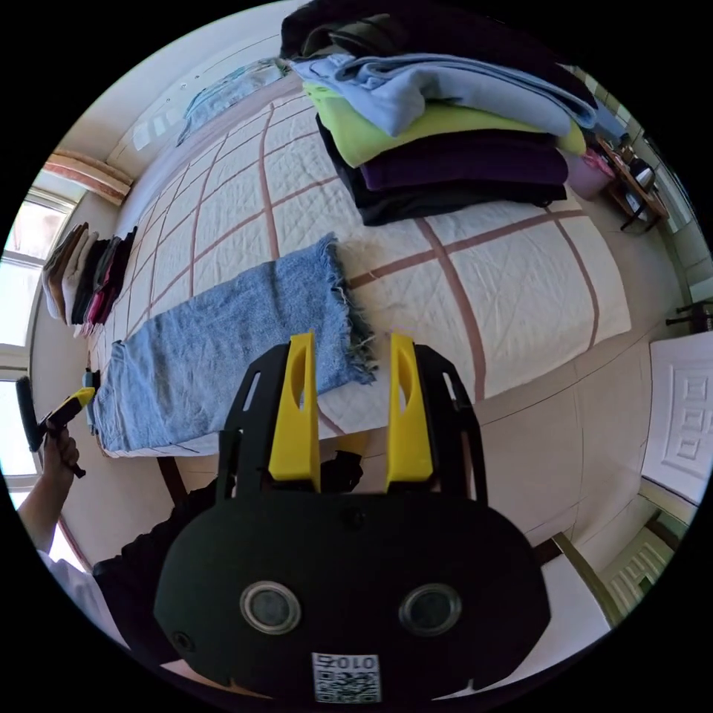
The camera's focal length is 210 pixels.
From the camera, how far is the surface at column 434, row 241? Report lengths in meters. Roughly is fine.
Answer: The camera is 0.23 meters from the surface at column 434, row 241.
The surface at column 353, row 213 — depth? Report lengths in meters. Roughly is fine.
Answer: Somewhere near 0.26 meters.
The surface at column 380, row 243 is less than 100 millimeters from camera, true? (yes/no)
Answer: no
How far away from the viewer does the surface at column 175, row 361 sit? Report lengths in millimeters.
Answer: Approximately 330 millimeters.
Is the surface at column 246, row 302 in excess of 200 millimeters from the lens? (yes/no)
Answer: yes
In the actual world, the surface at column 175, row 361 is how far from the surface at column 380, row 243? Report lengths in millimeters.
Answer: Somewhere around 435 millimeters.
